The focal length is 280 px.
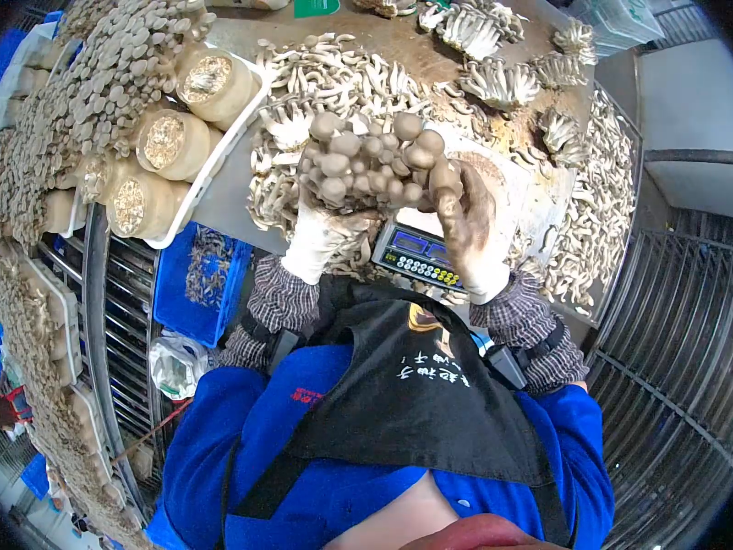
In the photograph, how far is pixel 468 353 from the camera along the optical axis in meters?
0.349

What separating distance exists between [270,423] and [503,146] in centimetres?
71.0

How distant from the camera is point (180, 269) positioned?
1.300m

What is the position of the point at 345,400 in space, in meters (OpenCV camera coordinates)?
(-0.018, 0.113, 0.233)

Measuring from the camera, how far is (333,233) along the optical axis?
0.321 meters

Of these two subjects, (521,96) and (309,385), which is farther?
(521,96)

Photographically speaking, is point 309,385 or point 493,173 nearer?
point 309,385

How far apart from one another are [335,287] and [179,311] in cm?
123.3

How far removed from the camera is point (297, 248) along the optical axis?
13.75 inches

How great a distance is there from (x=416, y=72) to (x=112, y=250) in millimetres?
1710

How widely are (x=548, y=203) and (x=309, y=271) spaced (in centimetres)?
63.9

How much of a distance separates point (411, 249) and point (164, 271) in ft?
3.994

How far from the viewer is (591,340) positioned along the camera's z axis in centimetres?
169.1

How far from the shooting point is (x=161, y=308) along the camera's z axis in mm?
1155

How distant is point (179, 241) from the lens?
1.171m

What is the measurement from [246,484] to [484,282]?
0.978 feet

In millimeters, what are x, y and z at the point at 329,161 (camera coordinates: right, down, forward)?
(-32, -99, 230)

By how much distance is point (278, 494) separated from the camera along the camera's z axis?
0.151 metres

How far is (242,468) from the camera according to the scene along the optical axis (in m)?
0.164

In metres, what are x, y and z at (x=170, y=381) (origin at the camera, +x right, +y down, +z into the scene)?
(-0.976, 0.534, 1.076)
